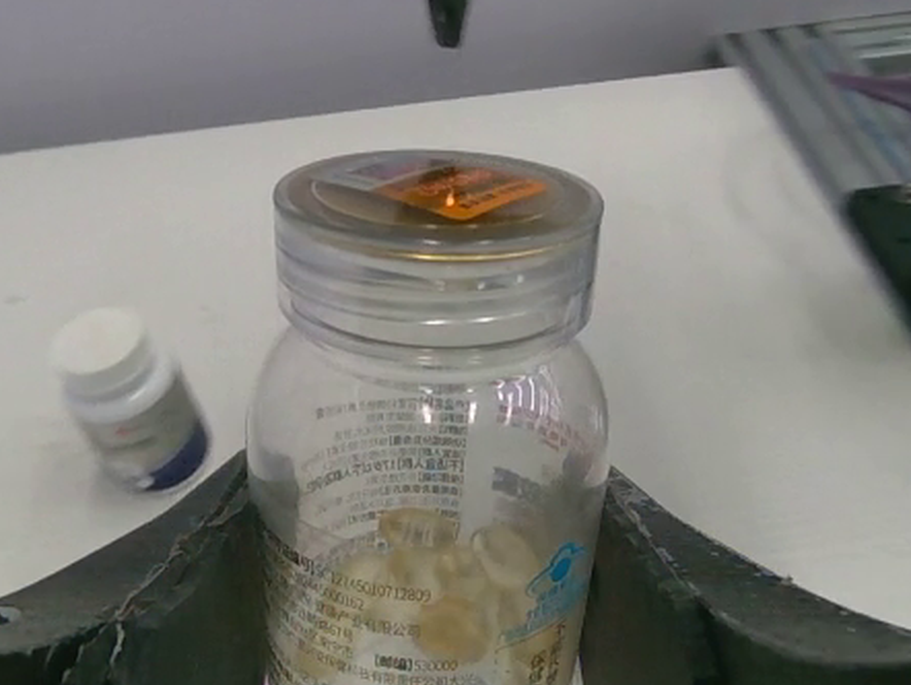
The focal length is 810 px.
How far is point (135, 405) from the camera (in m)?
0.343
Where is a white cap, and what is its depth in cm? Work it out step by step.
Position in the image: (104, 353)
Opposite edges: (56, 369), (147, 332)
Span in the image = √((147 − 56)² + (369 − 332)²) = 98 px
Actual span ≈ 3.9 cm
Depth = focal length × actual span ÷ span in the image = 810 × 3.9 ÷ 98 = 32.2 cm
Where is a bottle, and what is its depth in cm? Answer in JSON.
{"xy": [429, 467], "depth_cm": 9.4}
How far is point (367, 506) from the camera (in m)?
0.096
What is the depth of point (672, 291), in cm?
44.7
